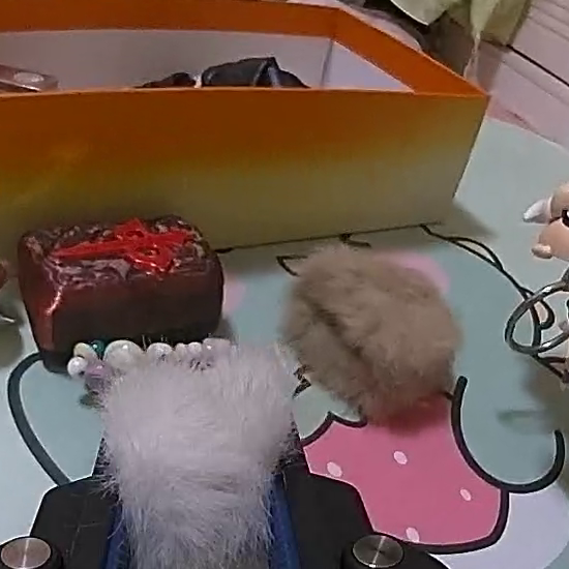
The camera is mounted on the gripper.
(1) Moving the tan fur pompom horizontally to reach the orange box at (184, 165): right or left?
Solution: left
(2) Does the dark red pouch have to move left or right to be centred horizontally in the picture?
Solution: right
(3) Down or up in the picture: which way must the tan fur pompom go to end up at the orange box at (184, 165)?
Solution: up
